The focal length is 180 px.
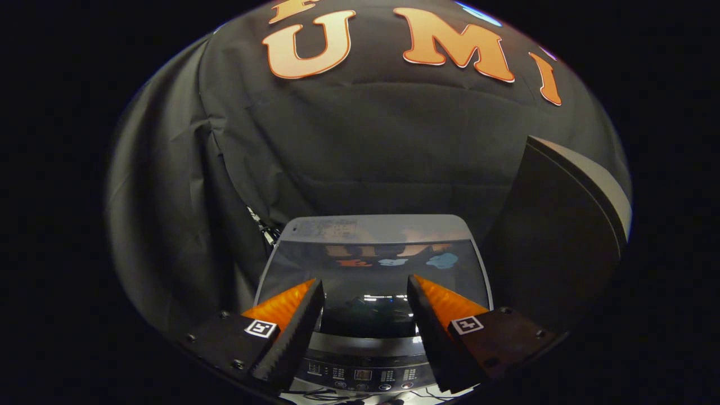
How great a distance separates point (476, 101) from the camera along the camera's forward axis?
12.73 inches

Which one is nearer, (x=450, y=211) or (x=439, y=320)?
(x=439, y=320)

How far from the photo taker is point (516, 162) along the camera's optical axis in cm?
41.2

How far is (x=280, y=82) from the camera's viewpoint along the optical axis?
1.117ft

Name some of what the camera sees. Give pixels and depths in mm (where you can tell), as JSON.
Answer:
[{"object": "black cloth wall", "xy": [360, 146], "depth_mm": 466}, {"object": "control panel", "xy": [363, 374]}, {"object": "washing machine", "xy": [371, 264]}]

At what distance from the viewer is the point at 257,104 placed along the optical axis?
1.262ft

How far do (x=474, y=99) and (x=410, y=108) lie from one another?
18.5 centimetres

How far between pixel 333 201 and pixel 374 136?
280 mm

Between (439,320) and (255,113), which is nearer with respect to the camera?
(439,320)

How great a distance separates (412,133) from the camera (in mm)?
423

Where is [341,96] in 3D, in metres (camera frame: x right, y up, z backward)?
(-0.059, 0.313, -0.371)

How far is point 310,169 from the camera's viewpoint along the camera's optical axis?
1.736ft

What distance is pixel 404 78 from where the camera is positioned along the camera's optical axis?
320 millimetres

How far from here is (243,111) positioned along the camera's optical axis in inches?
15.55

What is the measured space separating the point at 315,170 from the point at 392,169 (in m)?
0.23

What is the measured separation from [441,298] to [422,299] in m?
0.01

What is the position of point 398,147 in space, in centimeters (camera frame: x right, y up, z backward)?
(8.9, 17.7, -45.6)
